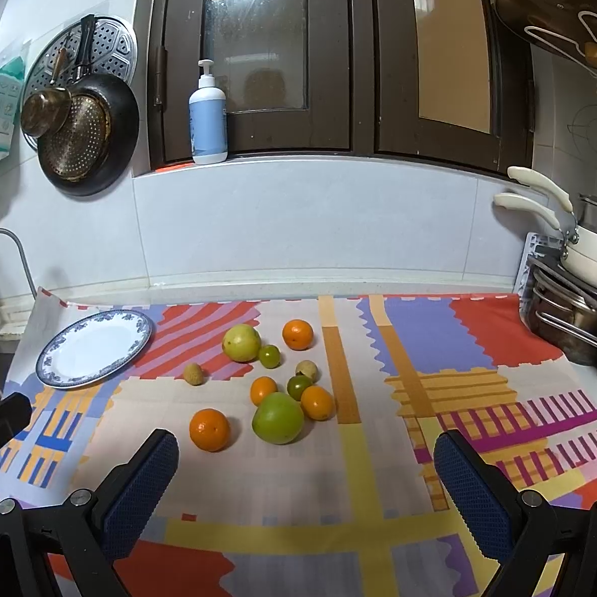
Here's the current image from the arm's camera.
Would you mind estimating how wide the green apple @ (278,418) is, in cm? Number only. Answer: 4.5
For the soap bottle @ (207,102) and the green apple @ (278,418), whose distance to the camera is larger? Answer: soap bottle
